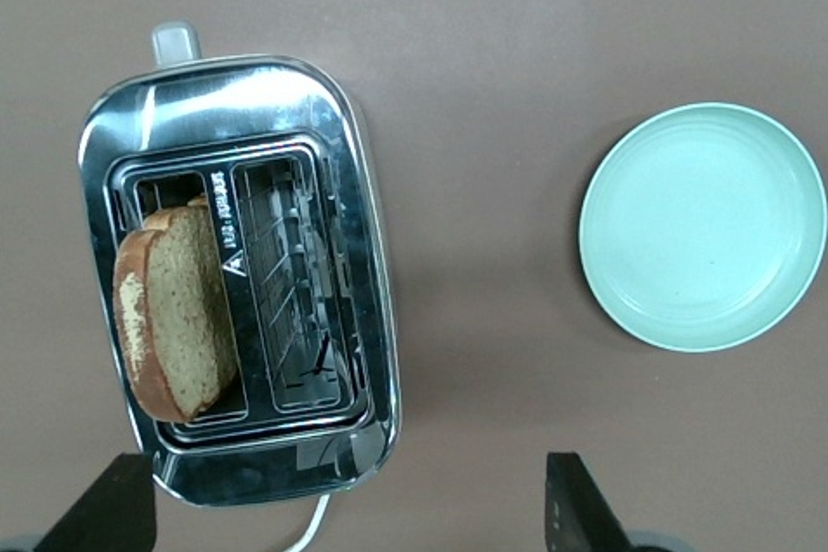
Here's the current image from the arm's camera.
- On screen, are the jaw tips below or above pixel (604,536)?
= Above.
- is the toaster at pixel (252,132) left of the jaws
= Yes.
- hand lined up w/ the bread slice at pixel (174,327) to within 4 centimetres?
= No.
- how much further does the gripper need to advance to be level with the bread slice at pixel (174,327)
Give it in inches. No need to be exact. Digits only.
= 7
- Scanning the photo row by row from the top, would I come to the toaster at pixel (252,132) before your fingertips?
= Yes.
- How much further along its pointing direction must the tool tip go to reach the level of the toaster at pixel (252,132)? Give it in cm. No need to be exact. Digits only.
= 19
